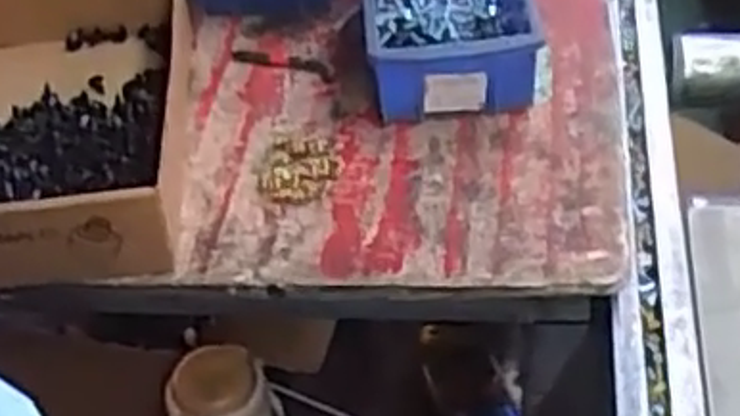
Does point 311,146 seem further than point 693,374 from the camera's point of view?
Yes

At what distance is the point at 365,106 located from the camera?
0.641 metres

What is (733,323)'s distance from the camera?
0.543 metres

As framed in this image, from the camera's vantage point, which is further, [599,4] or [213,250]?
[599,4]

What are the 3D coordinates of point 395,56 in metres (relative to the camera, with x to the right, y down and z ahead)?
(0.014, -0.080, 0.600)

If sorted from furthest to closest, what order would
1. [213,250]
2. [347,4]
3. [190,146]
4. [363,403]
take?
[363,403] → [347,4] → [190,146] → [213,250]

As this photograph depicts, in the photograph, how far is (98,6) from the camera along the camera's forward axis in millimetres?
691

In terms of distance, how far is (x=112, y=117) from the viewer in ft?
2.092

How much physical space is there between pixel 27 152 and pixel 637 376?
0.345 metres

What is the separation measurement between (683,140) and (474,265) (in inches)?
31.97

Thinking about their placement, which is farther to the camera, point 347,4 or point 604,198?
point 347,4

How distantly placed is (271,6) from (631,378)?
1.121ft

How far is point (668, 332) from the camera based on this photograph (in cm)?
55.0

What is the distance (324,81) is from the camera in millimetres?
663

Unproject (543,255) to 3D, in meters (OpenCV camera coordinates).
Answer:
(0.086, 0.024, 0.558)

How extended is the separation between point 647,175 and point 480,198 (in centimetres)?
11.3

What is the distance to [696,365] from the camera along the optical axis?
533mm

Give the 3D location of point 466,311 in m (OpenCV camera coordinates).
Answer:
(0.051, 0.054, 0.588)

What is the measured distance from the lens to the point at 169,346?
0.949m

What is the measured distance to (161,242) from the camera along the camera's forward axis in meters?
0.545

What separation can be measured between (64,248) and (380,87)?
0.190 metres

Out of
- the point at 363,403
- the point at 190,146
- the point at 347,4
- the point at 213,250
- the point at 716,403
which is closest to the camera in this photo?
the point at 716,403

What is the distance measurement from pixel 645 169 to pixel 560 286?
0.439ft
